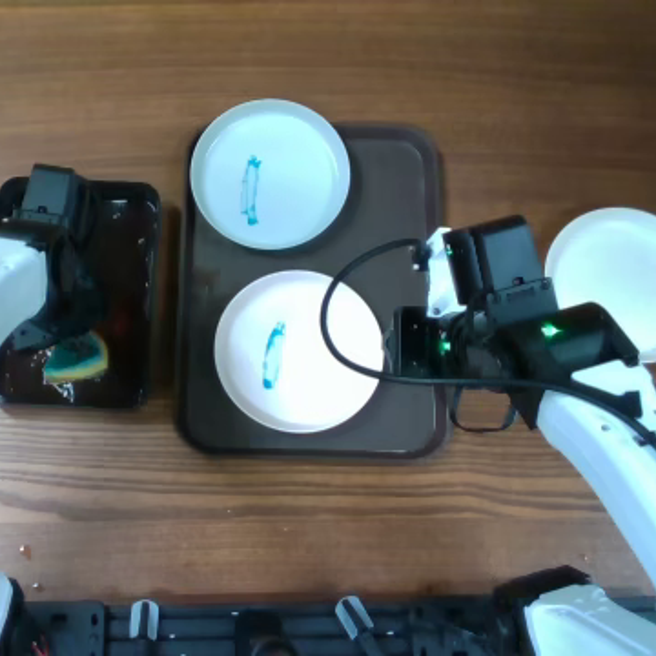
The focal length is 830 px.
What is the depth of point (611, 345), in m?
0.538
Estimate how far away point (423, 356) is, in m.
0.718
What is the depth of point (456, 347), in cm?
67.3
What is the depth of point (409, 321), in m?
0.715
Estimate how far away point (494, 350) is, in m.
0.564
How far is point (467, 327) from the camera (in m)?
0.669
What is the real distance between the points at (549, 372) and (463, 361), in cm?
14.8
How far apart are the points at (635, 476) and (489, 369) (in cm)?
12.5
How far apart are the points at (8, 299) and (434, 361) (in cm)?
35.9
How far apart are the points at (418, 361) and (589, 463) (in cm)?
21.5
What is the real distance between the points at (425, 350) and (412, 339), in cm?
1.5
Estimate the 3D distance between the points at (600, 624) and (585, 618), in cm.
1.6
